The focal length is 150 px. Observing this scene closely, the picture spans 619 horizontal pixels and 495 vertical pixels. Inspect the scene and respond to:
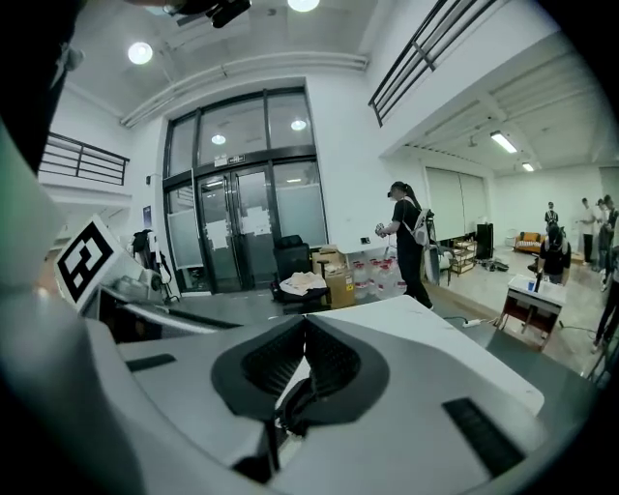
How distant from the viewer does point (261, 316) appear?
2011mm

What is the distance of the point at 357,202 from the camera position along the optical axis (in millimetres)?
2510

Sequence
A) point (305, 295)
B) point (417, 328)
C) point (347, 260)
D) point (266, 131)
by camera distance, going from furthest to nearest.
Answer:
point (266, 131), point (347, 260), point (305, 295), point (417, 328)

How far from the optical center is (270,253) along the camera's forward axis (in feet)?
9.19

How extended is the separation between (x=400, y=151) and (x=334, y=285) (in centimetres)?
299.1

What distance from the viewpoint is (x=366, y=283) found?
2.13 meters

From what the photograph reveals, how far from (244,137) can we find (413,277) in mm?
3812

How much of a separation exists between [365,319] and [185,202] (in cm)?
372.4

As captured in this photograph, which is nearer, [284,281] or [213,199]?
[284,281]

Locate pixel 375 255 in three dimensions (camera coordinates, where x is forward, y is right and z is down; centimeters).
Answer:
(229.5, 111.3, 17.3)

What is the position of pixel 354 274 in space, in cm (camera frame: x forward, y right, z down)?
(209.8, 68.2, 42.9)

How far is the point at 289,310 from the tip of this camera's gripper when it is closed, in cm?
203.2

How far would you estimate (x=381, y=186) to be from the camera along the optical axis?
8.191 feet

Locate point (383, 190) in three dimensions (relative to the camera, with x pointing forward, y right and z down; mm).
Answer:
(2509, 1422, -1036)

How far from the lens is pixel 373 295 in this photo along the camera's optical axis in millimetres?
2092

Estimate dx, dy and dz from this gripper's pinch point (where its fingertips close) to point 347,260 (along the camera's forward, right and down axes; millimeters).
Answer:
(2029, 591, 175)

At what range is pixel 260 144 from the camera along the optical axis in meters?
2.52

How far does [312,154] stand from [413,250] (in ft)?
7.85

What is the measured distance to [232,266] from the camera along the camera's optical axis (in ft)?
9.02

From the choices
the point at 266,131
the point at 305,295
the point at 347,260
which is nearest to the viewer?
the point at 305,295

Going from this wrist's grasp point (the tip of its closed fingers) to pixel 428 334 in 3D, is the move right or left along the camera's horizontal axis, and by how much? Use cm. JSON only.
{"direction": "right", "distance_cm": 41.8}

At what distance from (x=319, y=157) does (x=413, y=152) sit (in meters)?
2.11

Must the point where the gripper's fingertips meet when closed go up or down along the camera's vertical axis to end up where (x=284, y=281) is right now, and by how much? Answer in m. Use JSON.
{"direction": "down", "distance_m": 0.380}

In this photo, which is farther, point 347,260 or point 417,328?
point 347,260

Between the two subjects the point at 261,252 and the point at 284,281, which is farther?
the point at 261,252

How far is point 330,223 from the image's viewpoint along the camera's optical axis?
8.309 feet

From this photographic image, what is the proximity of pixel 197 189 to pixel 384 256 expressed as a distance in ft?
12.60
